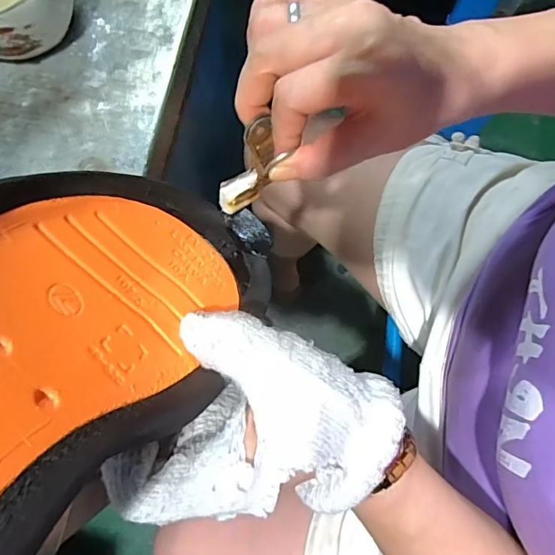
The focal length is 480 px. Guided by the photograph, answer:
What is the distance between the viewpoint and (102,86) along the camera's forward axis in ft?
1.16

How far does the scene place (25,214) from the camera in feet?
0.60

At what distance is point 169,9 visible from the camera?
366 mm

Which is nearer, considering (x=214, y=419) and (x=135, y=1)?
(x=214, y=419)

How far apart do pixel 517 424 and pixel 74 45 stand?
1.289 feet

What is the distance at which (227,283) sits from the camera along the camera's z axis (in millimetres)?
256

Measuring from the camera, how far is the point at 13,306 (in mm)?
160

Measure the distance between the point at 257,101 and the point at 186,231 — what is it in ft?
0.25

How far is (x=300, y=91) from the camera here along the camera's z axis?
0.684 ft

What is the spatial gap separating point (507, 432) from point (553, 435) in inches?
1.26

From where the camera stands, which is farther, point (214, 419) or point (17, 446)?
point (214, 419)

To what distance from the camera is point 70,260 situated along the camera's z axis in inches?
7.58

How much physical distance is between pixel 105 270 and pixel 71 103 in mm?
209

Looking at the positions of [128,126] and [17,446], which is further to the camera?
[128,126]

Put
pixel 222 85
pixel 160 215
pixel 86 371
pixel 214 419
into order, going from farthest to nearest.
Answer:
pixel 222 85 > pixel 160 215 > pixel 214 419 > pixel 86 371

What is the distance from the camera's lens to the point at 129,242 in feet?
0.74

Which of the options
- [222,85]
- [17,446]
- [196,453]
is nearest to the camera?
[17,446]

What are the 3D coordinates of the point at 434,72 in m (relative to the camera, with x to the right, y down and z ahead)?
(0.072, -0.094, 0.216)

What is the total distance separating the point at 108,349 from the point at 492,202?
1.175 ft

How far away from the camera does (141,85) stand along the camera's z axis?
354mm

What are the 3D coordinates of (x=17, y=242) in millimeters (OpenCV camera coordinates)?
(-95, -13, 175)

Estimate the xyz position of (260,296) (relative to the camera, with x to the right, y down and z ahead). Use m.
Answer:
(-0.010, 0.010, 0.260)

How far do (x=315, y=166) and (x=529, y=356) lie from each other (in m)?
0.15
